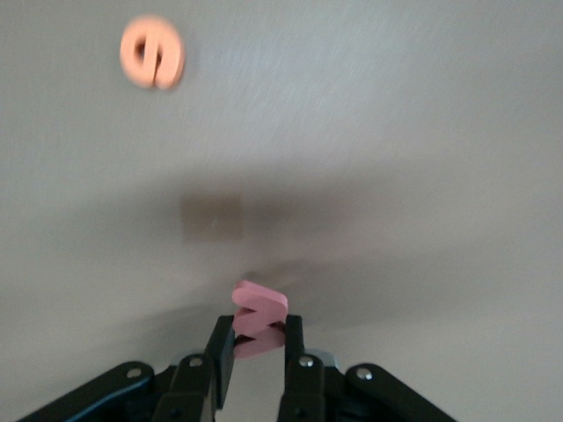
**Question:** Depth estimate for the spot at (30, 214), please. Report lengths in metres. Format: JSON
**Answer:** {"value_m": 0.167}

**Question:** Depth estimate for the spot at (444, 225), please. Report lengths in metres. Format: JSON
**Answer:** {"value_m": 0.167}

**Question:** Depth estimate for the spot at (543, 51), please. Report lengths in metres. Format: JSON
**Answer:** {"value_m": 0.152}

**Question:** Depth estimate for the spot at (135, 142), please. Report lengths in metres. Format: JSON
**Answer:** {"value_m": 0.160}

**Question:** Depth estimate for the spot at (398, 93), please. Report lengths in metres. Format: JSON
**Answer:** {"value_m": 0.156}

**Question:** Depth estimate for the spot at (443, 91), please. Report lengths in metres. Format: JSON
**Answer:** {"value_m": 0.156}

